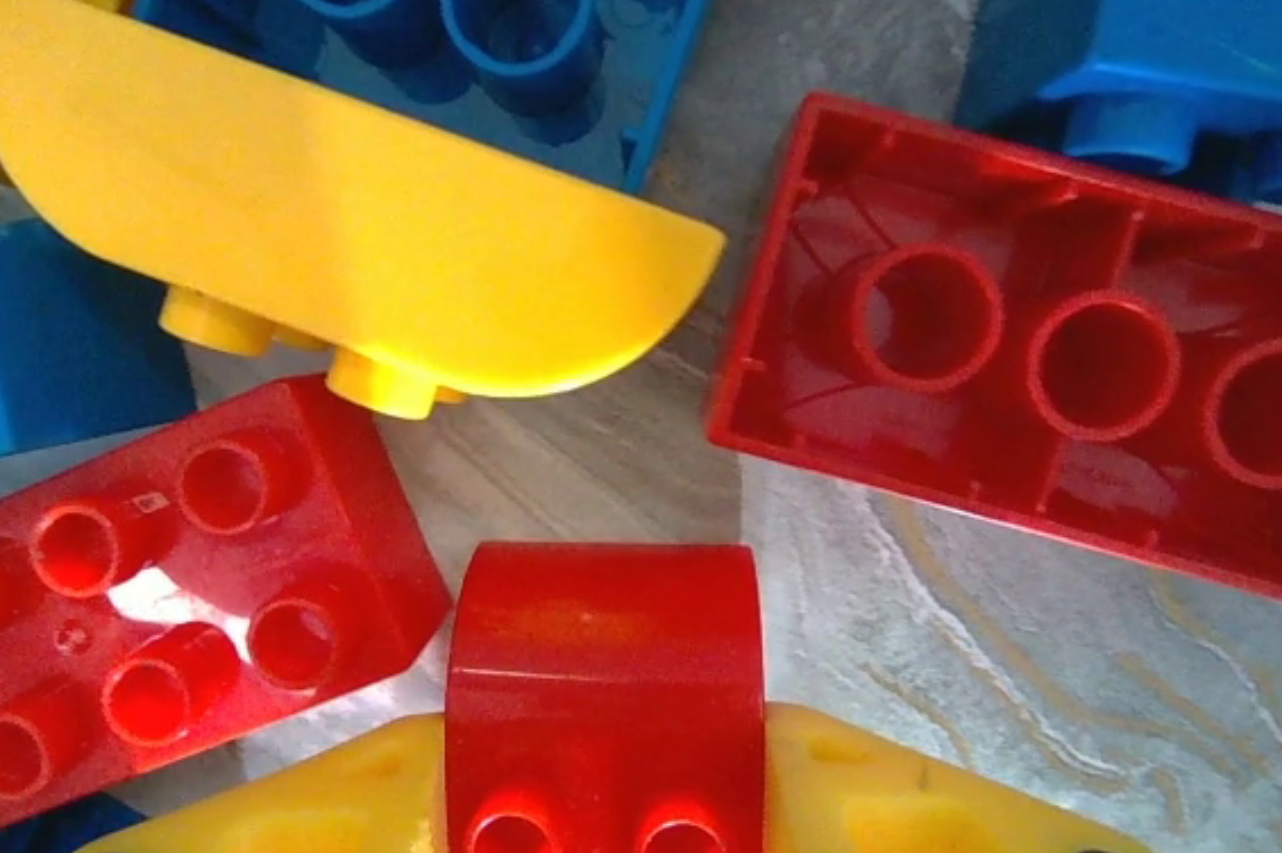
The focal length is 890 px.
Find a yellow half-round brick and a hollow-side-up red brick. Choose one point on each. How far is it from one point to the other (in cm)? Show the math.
Yellow half-round brick: at (316, 198), depth ≈ 7.0 cm
Hollow-side-up red brick: at (1022, 359), depth ≈ 7.8 cm
Offset across the image ≈ 6.1 cm
Depth offset = 7.8 - 7.0 = 0.8 cm
Distance = sqrt(offset across the image^2 + depth offset^2) = sqrt(6.1^2 + 0.8^2) = 6.2 cm
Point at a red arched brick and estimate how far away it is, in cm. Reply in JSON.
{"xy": [597, 665], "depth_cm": 8.3}
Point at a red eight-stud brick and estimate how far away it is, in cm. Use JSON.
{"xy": [116, 631], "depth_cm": 8.9}
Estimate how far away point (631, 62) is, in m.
0.094
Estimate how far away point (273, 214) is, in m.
0.070
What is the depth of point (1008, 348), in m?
0.081
